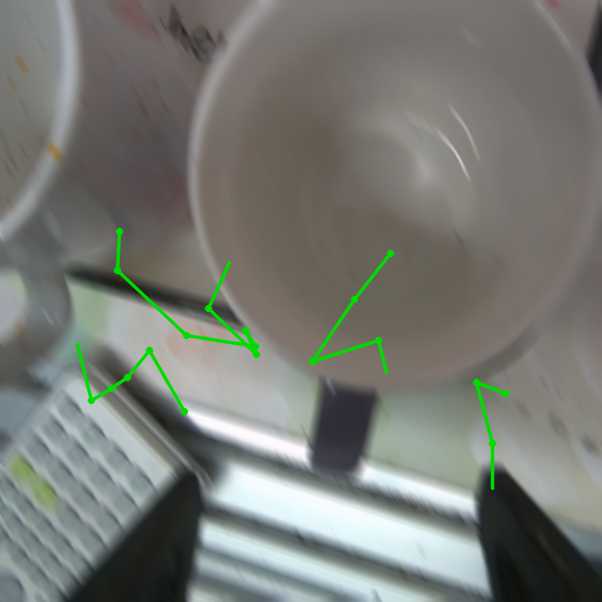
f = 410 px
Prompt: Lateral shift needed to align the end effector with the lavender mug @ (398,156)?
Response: right by 0.026m

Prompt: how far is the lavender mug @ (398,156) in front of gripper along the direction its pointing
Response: 0.103m

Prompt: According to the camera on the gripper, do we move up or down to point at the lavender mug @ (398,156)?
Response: up

